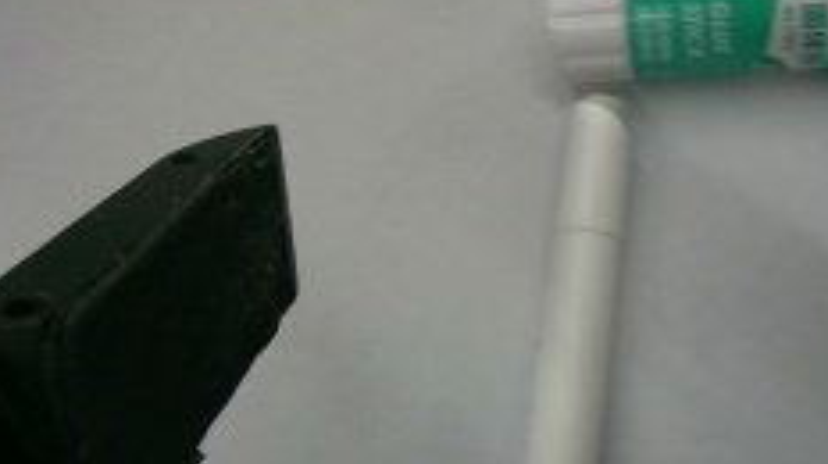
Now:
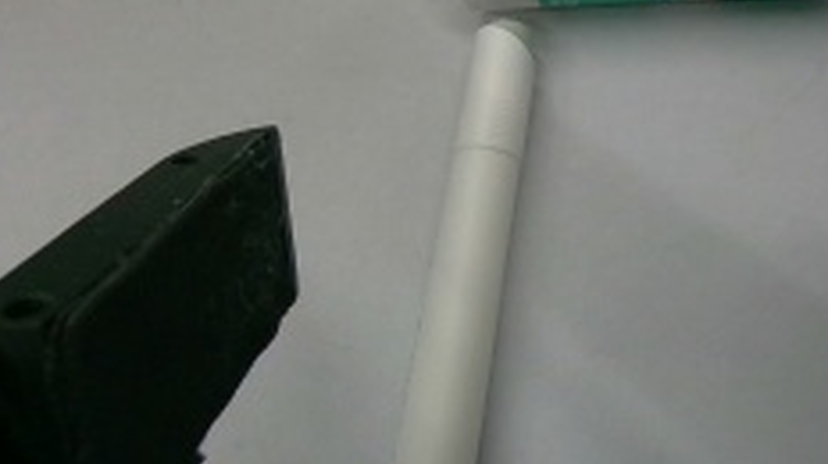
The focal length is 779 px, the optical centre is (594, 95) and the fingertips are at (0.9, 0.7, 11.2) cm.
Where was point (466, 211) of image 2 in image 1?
[572, 294]
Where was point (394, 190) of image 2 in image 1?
[494, 265]
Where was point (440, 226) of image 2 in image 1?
[547, 308]
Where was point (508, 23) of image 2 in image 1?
[603, 98]
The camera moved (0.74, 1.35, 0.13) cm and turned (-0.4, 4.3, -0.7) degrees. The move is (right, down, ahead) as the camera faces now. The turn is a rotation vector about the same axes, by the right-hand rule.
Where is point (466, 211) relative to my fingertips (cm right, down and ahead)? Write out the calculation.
Match in image 1: (572, 294)
Lens distortion: small
Corrected for the turn = (572, 294) rotated by (0.4, -4.3, 0.7) degrees = (511, 289)
Disparity in y = 289 - 211 = 78 px
Pixels from centre = 289 - 95 = 194 px
Depth = (focal length · move down - pixels from centre · move ahead) / disparity = (779 · 1.35 - 194 · 0.13) / 78 = (1051.65 - 25.22) / 78 = 1026.43 / 78 = 13.2 cm
Right of the camera = (x - centre x) · depth / focal length = (466 - 594) · 13.2 / 779 = -2.2 cm
Down from the camera = (y - centre y) · depth / focal length = (211 - 95) · 13.2 / 779 = 2.0 cm
Offset = (right, down, depth) - fingertips = (-2.2, 2.0, 13.2) - (0.9, 0.7, 11.2) = (-3.1, 1.3, 2.0) cm
Is that point where the fingertips would close? no
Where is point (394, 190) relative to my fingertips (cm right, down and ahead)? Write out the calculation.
Match in image 1: (494, 265)
Lens distortion: small
Corrected for the turn = (494, 265) rotated by (0.4, -4.3, 0.7) degrees = (432, 260)
Disparity in y = 260 - 190 = 70 px
Pixels from centre = 260 - 95 = 165 px
Depth = (focal length · move down - pixels from centre · move ahead) / disparity = (779 · 1.35 - 165 · 0.13) / 70 = (1051.65 - 21.45) / 70 = 1030.2 / 70 = 14.7 cm
Right of the camera = (x - centre x) · depth / focal length = (394 - 594) · 14.7 / 779 = -3.8 cm
Down from the camera = (y - centre y) · depth / focal length = (190 - 95) · 14.7 / 779 = 1.8 cm
Offset = (right, down, depth) - fingertips = (-3.8, 1.8, 14.7) - (0.9, 0.7, 11.2) = (-4.7, 1.1, 3.5) cm
Is that point where the fingertips would close? no
